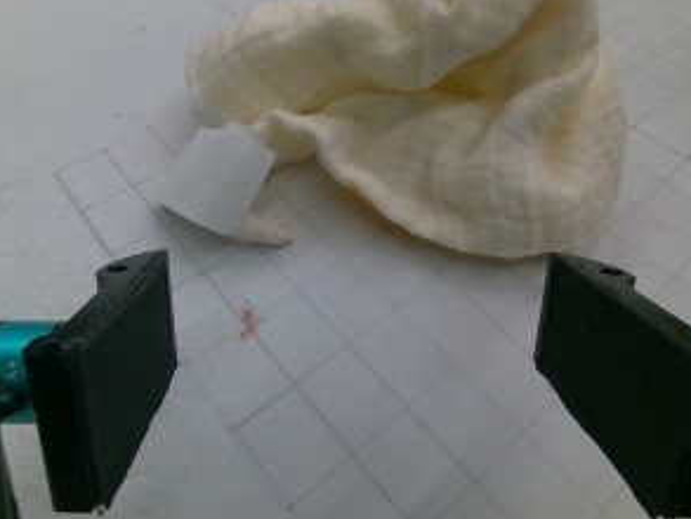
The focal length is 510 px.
1. Is the camera more than 7 cm away from the surface at (588,272)? (yes/no)
yes
2. If you measured from the camera, would the surface at (69,279) or the surface at (140,20) be closer?
the surface at (69,279)
3. Does the surface at (666,477) fall at a range of less than 10 cm from the camera? (yes/no)
yes
4. Out of the surface at (10,314) and the surface at (666,456), which is closer in?
the surface at (666,456)
5. Tell me how far it is between the surface at (10,314) and the surface at (69,279). No need to be exact.
2 cm
